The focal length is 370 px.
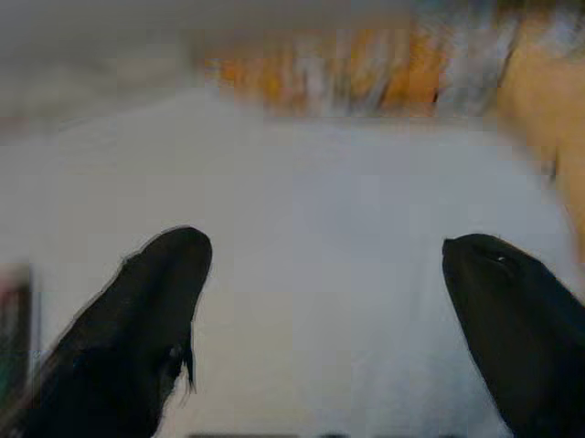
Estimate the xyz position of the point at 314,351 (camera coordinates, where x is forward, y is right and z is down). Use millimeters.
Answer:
(334, 19, 120)

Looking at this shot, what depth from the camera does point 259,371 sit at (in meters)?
0.324

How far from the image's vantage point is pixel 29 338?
15.10 inches

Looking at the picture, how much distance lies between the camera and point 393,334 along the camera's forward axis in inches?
13.38

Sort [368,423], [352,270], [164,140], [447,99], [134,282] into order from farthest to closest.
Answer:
[164,140] > [447,99] > [352,270] > [368,423] > [134,282]

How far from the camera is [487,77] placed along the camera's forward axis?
586 mm

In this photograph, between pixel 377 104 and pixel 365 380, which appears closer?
pixel 365 380

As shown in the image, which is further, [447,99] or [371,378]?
[447,99]

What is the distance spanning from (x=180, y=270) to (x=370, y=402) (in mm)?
280

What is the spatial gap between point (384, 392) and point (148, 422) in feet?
0.933

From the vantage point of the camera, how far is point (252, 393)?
310 mm

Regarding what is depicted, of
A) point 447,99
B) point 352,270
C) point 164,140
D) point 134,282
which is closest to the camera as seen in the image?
point 134,282

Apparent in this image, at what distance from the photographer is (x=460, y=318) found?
0.315 feet

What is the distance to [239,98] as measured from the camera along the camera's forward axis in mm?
880

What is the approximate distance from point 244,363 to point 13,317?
0.277m

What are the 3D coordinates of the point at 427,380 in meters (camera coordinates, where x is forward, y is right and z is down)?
(0.316, 0.115, 0.140)

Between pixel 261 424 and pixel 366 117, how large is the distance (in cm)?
56.1

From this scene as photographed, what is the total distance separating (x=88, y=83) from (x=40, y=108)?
0.128 meters

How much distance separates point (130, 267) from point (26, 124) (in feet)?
3.523

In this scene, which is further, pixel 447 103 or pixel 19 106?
pixel 19 106

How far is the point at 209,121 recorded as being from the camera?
847mm

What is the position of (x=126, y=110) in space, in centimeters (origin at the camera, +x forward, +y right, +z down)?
(97.3, -44.0, -28.4)

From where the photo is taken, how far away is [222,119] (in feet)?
2.805
